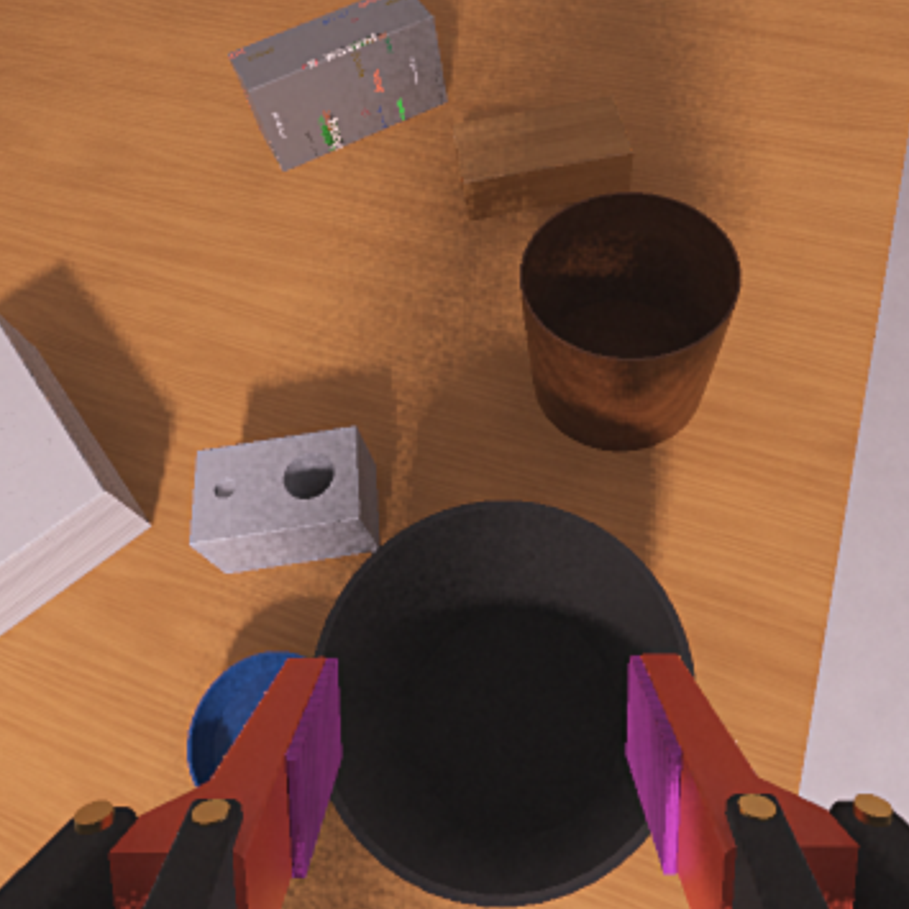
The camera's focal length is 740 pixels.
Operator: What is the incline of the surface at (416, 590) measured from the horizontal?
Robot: around 79 degrees
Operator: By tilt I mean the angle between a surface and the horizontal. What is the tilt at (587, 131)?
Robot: around 0 degrees
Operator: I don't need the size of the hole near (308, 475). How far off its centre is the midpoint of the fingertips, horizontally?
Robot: around 0.130m
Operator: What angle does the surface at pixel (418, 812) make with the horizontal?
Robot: around 78 degrees
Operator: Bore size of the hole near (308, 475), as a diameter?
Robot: around 0.021m
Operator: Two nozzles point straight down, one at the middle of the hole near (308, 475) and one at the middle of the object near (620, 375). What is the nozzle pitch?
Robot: around 0.141m
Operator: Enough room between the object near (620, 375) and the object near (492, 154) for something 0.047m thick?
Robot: yes
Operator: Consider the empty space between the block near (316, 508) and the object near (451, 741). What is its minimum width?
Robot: around 0.038m
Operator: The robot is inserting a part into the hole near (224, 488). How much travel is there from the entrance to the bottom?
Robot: around 0.003m
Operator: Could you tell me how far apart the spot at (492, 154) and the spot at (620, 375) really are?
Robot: around 0.173m
